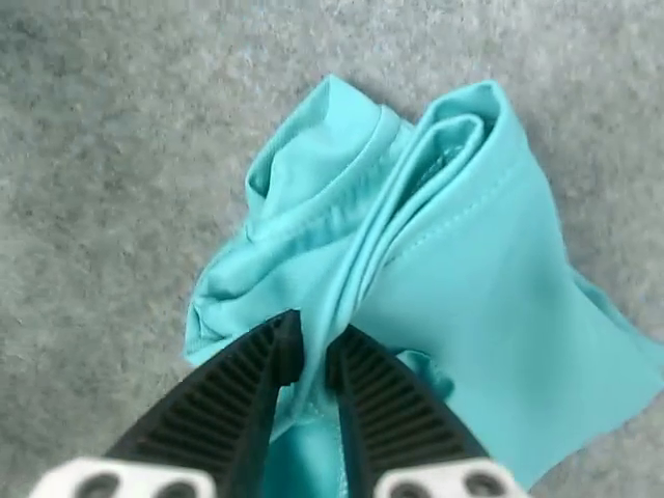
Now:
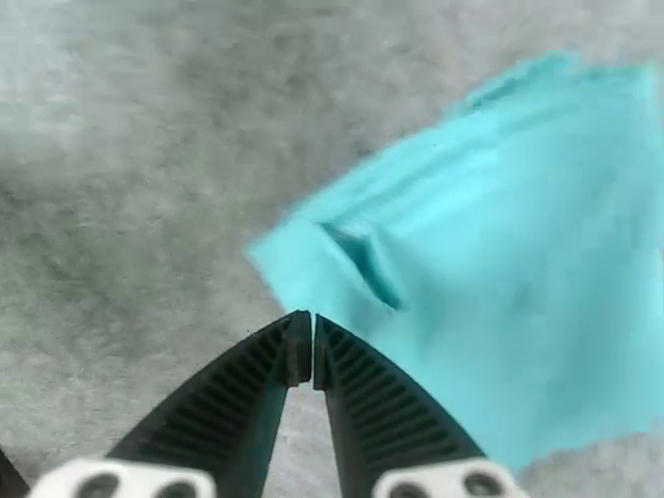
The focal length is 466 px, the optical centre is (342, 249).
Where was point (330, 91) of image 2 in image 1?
[154, 184]
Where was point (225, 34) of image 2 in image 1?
[41, 168]
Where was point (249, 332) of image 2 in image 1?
hidden
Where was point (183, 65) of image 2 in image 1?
[15, 207]
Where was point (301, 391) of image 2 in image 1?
hidden
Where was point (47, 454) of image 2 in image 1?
out of view
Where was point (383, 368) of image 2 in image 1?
on the gripper
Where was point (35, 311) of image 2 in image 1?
out of view
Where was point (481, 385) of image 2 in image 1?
hidden
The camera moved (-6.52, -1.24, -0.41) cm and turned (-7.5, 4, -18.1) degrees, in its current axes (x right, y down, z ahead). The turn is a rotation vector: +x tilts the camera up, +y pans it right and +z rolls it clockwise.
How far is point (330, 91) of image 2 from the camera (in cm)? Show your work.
Match in image 1: (154, 184)
Lens distortion: small
Without the rotation = (154, 184) rotated by (7.5, -4, 18.1) degrees = (150, 53)
Shift in x = 150 - 330 = -180 px
Pixels from centre = 150 - 342 = -192 px
Depth = (focal length * move right - pixels from centre * move ahead) / shift = (466 * (-6.52) - (-192) * (-0.41)) / (-180) = (-3038.32 - 78.72) / (-180) = -3117.04 / (-180) = 17.3 cm
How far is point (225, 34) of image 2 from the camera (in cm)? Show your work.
Match in image 1: (41, 168)
Lens distortion: small
Without the rotation = (41, 168) rotated by (7.5, -4, 18.1) degrees = (32, -7)
Shift in x = 32 - 225 = -193 px
Pixels from centre = 32 - 342 = -310 px
Depth = (focal length * move right - pixels from centre * move ahead) / shift = (466 * (-6.52) - (-310) * (-0.41)) / (-193) = (-3038.32 - 127.1) / (-193) = -3165.42 / (-193) = 16.4 cm
